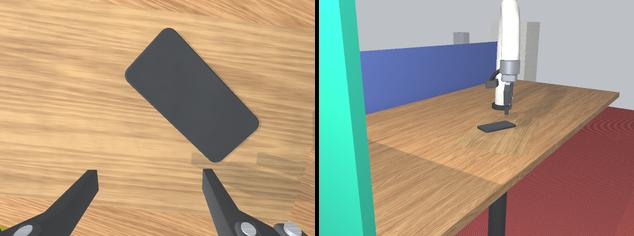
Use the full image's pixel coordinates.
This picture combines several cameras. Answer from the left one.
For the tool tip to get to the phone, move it 3.6 cm right, 4.7 cm up and 6.6 cm forward.
